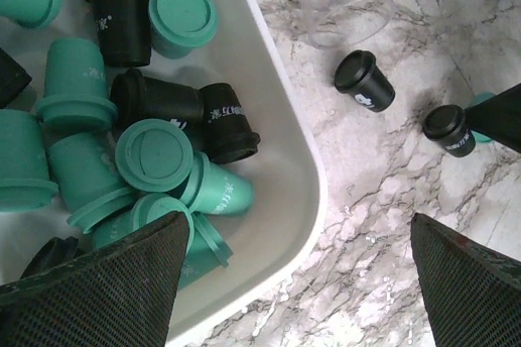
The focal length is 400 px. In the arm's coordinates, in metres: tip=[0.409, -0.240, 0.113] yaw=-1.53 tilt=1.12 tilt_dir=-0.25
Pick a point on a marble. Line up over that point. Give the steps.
Marble: at (337, 340)
Going straight down, the gripper lands at: (222, 225)
Offset right in the picture ≈ 0.099 m
Offset up in the picture ≈ -0.079 m
Picture right, in the arm's axes = (cos(yaw), sin(yaw)) = (cos(-1.53), sin(-1.53)) = (0.041, -0.999)
Picture up, in the arm's axes = (-sin(yaw), cos(yaw)) = (0.999, 0.041)
Move = offset right * picture right + offset up * picture up = 0.099 * (0.041, -0.999) + (-0.079) * (0.999, 0.041) = (-0.075, -0.102) m
Target = tip + move = (0.409, -0.240) + (-0.075, -0.102) = (0.334, -0.342) m
Distance to move = sqrt((-0.075)^2 + (-0.102)^2) = 0.127 m
Lined up before the move (within 0.02 m)? 0.127 >= 0.02, so no
